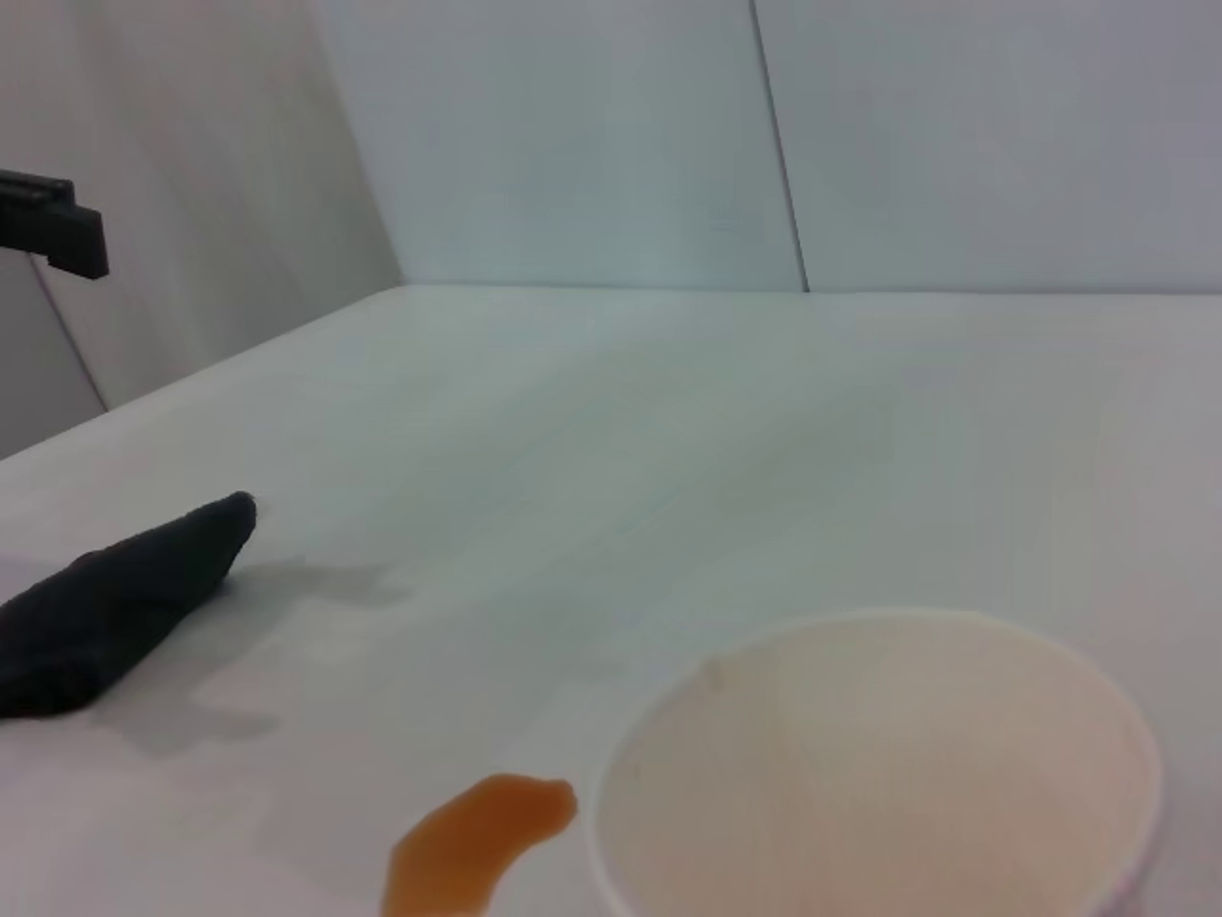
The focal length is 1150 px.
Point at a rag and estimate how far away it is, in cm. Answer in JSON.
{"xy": [115, 602], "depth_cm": 40.7}
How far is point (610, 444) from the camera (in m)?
0.483
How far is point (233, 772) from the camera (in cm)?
33.3
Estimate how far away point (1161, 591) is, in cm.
30.0
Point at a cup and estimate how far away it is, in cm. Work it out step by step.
Location: (879, 765)
Opposite edges: (610, 763), (1161, 763)
Span in the image = 1161 - 610 = 551 px
True span ≈ 12.3 cm
Distance = focal length · true span / span in the image = 1150 · 12.3 / 551 = 25.7 cm
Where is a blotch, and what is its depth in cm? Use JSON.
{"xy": [466, 841], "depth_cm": 27.7}
